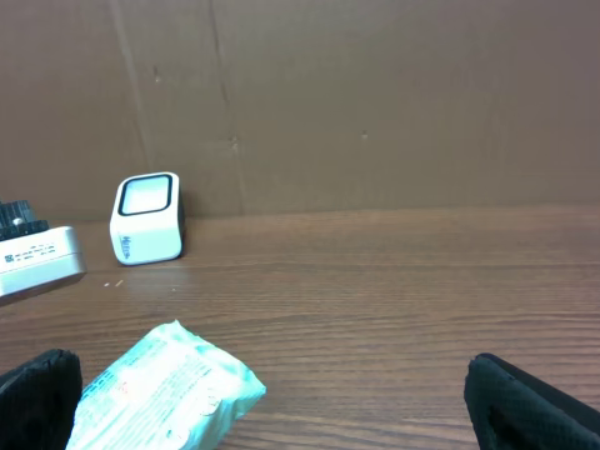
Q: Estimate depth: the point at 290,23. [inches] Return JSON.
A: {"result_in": 20.9}
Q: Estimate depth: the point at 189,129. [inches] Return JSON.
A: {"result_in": 23.9}
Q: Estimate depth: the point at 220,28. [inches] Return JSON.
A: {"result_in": 21.3}
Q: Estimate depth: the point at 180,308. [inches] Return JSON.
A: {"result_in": 17.2}
